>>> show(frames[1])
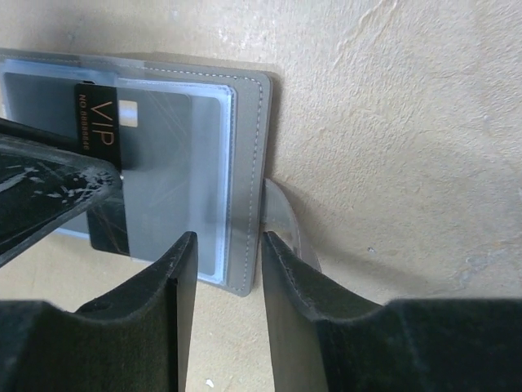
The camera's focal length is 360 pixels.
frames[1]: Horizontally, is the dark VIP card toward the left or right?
left
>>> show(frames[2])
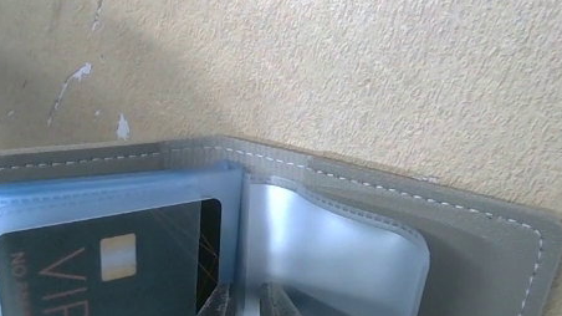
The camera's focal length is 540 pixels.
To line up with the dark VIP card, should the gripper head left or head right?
left
